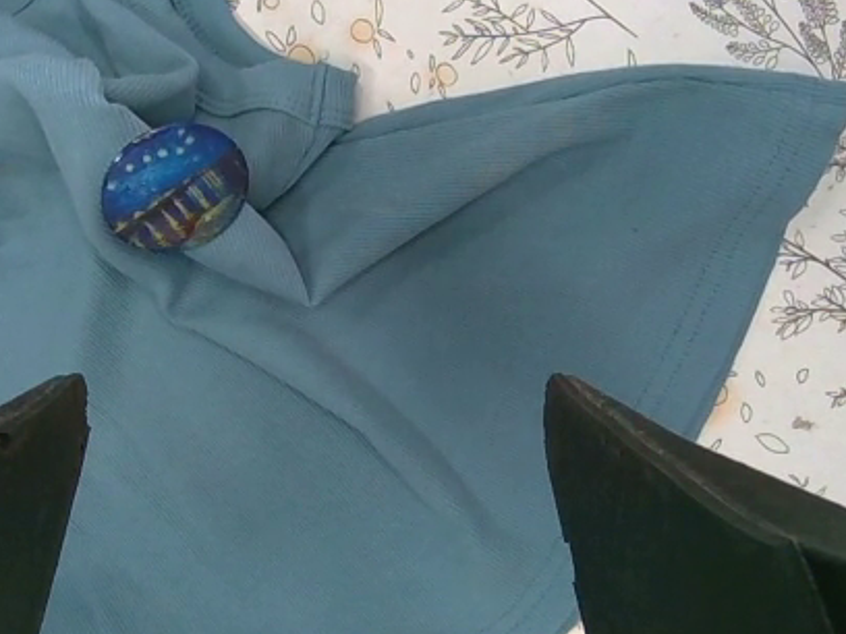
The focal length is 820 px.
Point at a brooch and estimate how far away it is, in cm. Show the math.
Position in the image: (175, 187)
Endpoints: (102, 187), (247, 187)
Span in pixels = 247 - 102 = 145 px
Actual span ≈ 4.3 cm
Depth = focal length * actual span / span in pixels = 820 * 4.3 / 145 = 24.3 cm
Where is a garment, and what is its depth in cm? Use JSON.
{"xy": [486, 262], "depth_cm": 28.2}
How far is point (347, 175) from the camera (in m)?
0.284
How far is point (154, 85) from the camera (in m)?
0.243
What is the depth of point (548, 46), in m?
0.276
